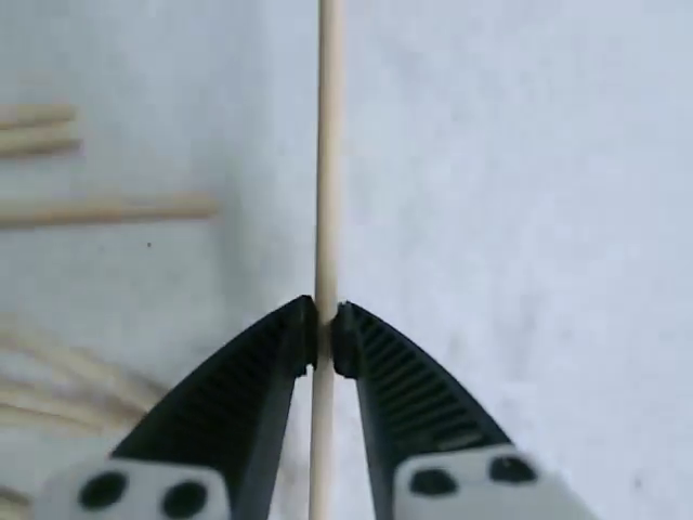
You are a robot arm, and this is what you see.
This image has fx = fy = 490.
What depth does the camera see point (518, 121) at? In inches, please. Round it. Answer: Somewhere near 7 inches.
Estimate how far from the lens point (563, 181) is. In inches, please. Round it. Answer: 7 inches, roughly.
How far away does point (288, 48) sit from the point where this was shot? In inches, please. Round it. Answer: It's 6 inches away.
